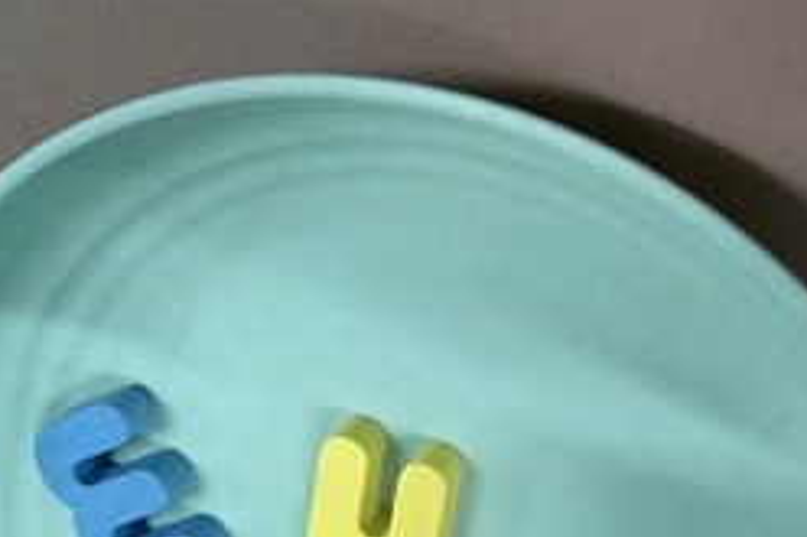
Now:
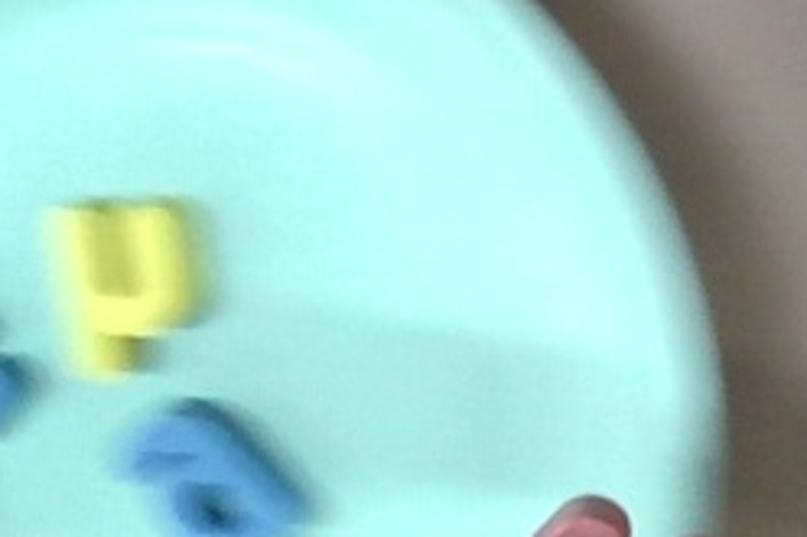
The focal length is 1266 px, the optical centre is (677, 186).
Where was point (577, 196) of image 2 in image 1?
out of view
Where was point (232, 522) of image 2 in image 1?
out of view
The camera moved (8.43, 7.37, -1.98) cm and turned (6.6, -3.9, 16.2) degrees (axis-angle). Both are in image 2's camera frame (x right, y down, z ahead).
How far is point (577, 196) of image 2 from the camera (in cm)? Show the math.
Match in image 1: out of view, so can't triangulate
Depth ≈ 20.6 cm
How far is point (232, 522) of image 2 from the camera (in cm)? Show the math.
Match in image 1: out of view, so can't triangulate
Depth ≈ 23.6 cm
